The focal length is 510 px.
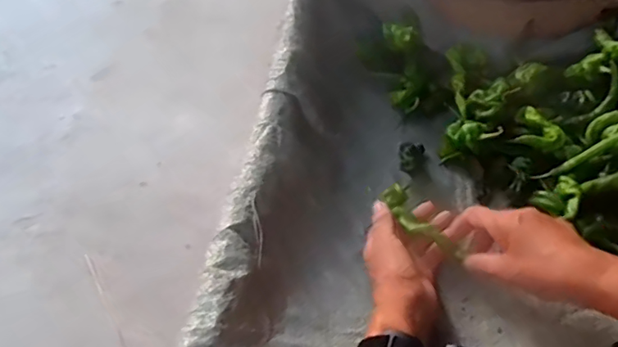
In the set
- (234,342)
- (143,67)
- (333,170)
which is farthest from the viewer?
(143,67)

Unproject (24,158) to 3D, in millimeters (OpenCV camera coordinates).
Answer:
(-701, -37, 1263)

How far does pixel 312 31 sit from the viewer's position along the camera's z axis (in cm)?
61.4

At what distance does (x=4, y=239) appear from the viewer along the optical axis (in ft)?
3.58

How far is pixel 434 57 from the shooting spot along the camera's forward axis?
691 mm

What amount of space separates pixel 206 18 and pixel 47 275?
0.98m

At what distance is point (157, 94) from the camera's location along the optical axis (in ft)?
4.65

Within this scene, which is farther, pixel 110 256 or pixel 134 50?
pixel 134 50

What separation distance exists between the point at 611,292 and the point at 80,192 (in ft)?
3.63

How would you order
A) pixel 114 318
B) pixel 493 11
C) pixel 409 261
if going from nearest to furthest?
pixel 409 261, pixel 493 11, pixel 114 318

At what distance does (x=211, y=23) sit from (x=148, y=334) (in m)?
1.07

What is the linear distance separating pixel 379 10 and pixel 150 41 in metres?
1.11

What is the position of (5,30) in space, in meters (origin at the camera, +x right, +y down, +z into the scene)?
(-0.956, -0.450, 1.612)

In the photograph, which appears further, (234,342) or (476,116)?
(476,116)

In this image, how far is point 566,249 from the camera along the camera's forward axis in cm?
40.5

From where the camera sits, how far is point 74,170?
4.064 ft

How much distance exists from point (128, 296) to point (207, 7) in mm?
1094

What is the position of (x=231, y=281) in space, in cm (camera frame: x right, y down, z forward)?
(-6.8, 9.5, 45.1)

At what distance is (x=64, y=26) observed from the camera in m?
1.61

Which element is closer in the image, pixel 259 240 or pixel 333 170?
pixel 259 240

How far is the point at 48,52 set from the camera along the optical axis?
59.85 inches

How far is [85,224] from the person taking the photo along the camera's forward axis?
1128mm

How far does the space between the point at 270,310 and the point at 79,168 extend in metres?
0.94
